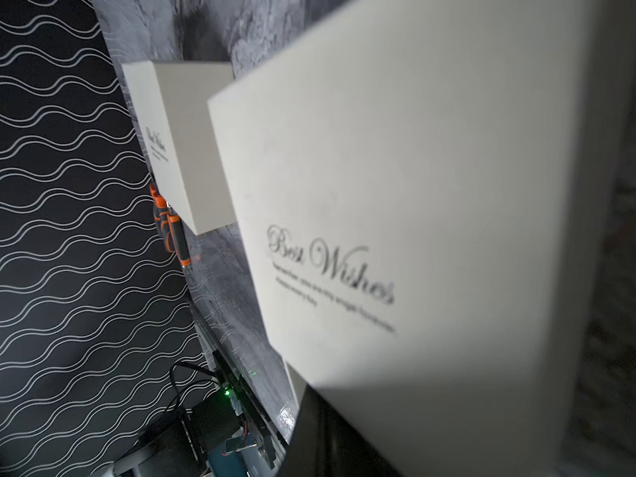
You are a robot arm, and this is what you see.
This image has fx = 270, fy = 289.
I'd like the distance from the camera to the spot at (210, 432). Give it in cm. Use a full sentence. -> The z-distance from the camera to the spot at (210, 432) is 39.0cm.
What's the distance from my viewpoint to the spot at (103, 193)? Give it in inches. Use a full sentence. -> From the lens, the spot at (103, 193) is about 20.7in away.
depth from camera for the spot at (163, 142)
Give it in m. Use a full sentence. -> Looking through the camera, the spot at (163, 142) is about 0.142m away.
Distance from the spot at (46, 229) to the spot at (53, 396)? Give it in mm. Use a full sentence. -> Between the spot at (53, 396) and the spot at (46, 229), the distance is 304mm.
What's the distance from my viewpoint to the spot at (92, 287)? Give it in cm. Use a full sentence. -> The camera sees the spot at (92, 287) at a depth of 54.3cm.
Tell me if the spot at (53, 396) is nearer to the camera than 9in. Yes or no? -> No
